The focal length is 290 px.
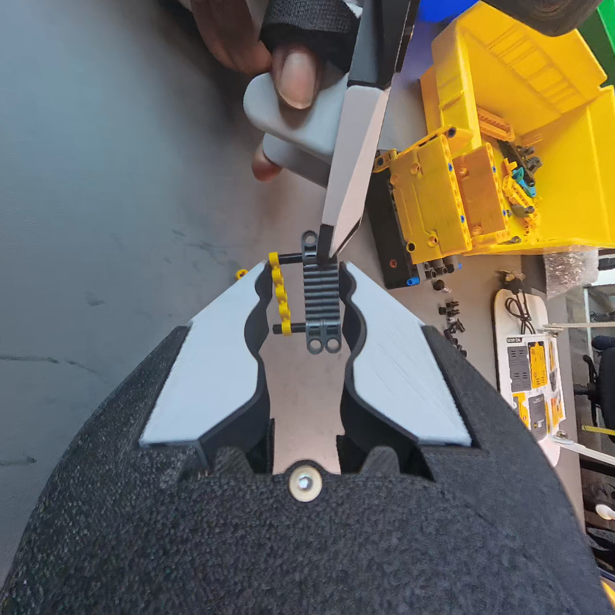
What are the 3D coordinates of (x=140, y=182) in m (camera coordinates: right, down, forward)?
(-0.082, -0.062, 0.142)

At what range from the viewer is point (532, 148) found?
0.400 meters

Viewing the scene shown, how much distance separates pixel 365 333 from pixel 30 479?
0.138 metres

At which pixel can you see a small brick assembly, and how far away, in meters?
(321, 295), 0.133 meters

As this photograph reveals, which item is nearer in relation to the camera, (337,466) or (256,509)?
(256,509)

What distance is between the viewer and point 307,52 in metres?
0.104

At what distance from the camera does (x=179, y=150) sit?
154 millimetres

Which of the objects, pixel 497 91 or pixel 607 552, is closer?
pixel 497 91

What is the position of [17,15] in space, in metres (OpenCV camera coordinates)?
(-0.122, -0.124, 0.119)

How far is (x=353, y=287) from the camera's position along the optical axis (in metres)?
0.115

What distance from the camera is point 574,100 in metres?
0.371

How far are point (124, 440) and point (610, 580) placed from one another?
0.655 m

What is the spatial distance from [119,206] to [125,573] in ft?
0.463

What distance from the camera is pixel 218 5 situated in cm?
12.1

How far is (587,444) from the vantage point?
207.4cm

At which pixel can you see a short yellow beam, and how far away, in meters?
(280,295), 0.134 meters

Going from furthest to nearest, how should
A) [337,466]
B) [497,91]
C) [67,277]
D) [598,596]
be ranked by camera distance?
[497,91], [337,466], [67,277], [598,596]

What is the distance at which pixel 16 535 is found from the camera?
0.373ft

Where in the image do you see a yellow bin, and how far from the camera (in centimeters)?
(565, 132), 40.0 centimeters

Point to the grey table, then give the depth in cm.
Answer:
(72, 169), 12.7 cm

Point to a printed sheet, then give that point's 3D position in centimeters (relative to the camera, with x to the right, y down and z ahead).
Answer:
(531, 378), at (27.1, 8.4, 35.8)

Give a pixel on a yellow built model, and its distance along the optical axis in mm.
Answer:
(444, 200), 178 mm
